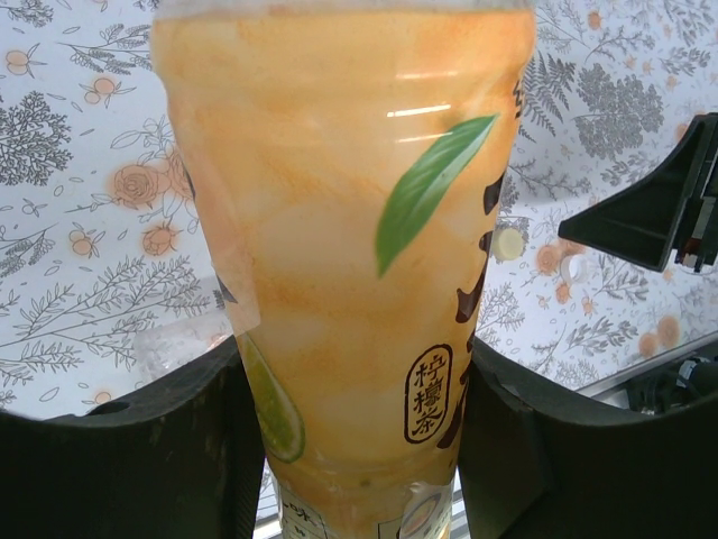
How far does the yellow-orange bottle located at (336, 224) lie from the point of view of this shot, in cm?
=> 6.5cm
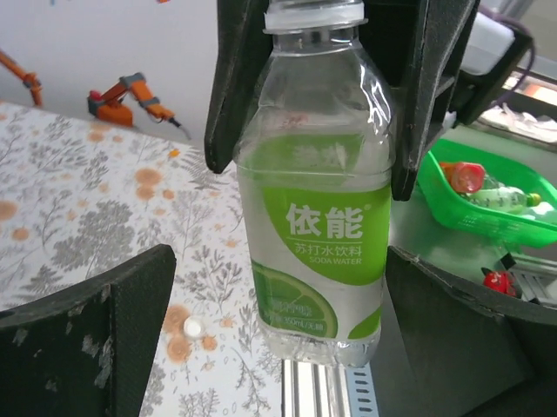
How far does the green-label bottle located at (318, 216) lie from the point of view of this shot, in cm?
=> 11.6cm
